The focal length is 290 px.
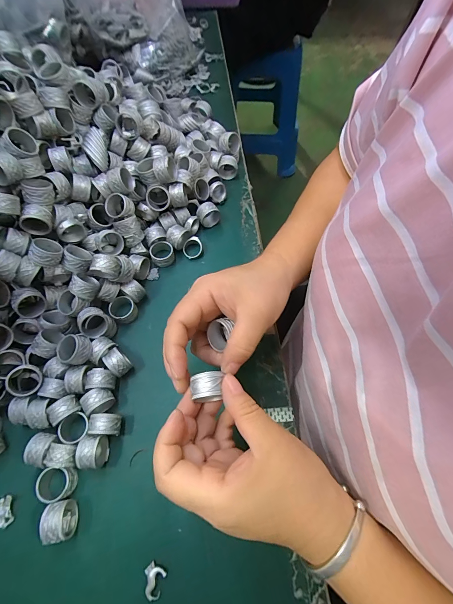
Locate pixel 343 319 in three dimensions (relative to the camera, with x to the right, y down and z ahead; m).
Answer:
(0.086, 0.013, 0.214)

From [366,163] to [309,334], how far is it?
0.137 metres

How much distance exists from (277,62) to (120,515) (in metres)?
1.180

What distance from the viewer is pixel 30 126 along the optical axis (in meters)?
0.299

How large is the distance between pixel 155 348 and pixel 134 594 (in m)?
0.199

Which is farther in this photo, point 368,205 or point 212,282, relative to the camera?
point 212,282

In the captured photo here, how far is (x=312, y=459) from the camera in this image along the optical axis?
176mm

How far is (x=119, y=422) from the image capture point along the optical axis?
26.5 cm

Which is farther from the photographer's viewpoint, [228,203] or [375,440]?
[228,203]

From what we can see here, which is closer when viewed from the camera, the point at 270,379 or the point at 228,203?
the point at 270,379

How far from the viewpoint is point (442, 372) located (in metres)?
0.149

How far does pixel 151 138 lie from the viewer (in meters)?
0.355

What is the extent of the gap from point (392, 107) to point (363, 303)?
12.8cm

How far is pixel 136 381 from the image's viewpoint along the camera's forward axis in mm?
301

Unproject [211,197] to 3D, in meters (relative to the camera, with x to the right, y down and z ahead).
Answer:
(-0.020, -0.139, 0.389)

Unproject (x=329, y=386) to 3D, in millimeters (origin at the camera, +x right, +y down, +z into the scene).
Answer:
(77, 64, 220)

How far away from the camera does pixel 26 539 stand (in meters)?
0.244

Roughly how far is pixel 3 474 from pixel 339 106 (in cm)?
173.1

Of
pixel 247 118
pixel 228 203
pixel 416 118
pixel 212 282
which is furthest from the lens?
pixel 247 118

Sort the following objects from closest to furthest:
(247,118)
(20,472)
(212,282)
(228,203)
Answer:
(212,282) → (20,472) → (228,203) → (247,118)

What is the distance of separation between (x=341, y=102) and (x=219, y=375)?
1661mm

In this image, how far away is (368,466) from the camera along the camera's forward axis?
17.5 centimetres

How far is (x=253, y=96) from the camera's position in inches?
50.40
